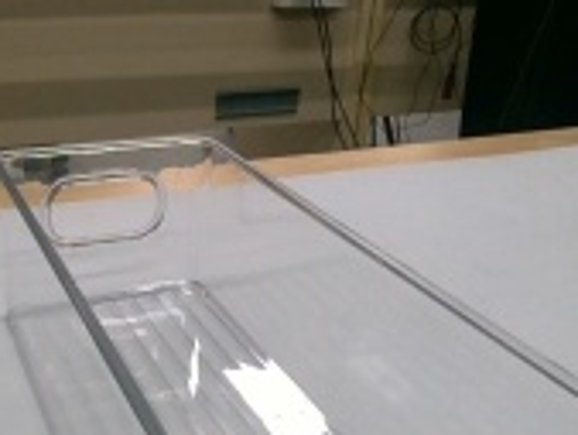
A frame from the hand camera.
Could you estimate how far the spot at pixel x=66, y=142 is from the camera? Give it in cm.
150.5
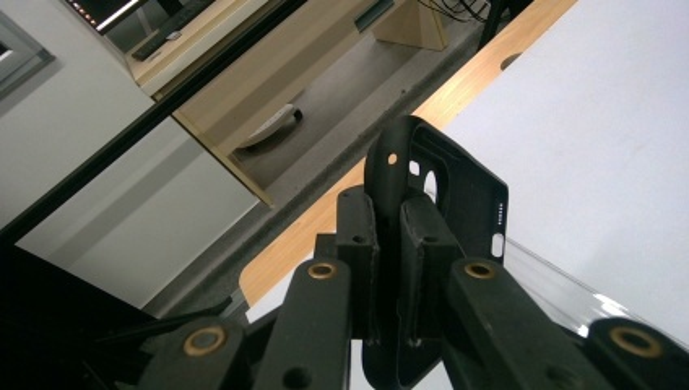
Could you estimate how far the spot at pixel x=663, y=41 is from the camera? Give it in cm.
42.0
